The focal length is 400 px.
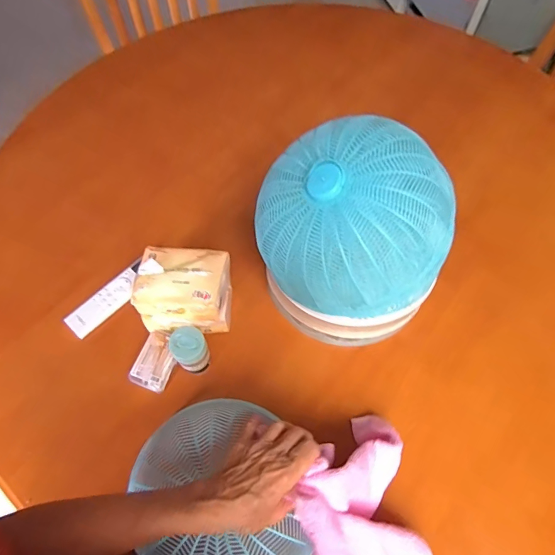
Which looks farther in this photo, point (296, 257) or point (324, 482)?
point (296, 257)

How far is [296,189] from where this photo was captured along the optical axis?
478 millimetres

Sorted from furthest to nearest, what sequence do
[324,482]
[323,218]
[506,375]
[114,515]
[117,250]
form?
1. [117,250]
2. [506,375]
3. [323,218]
4. [324,482]
5. [114,515]

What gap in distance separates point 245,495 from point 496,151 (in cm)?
73.5

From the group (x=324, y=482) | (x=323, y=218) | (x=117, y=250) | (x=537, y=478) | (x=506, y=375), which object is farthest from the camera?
(x=117, y=250)

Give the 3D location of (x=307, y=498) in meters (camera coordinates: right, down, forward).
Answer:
(0.027, 0.205, 0.344)

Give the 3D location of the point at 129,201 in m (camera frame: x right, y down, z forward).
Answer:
(-0.286, -0.141, 0.769)

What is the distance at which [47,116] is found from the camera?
0.83 meters

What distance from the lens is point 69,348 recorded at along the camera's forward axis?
588mm

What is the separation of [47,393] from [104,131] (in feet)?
1.75

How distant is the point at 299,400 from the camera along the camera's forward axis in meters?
0.56

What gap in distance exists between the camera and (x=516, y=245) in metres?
0.68

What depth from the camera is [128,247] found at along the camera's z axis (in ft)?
2.38

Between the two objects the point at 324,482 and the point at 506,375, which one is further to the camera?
the point at 506,375

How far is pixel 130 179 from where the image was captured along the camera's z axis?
2.579ft

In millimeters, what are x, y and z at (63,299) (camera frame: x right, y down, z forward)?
(-354, 38, 635)

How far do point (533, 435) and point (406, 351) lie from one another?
0.20m

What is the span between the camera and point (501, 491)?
1.644ft

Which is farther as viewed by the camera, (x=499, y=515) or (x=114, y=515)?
(x=499, y=515)

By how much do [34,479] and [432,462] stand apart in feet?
1.78

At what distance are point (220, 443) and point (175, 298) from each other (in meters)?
0.20

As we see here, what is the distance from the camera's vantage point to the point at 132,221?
0.75m

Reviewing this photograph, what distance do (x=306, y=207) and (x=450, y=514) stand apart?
428 mm
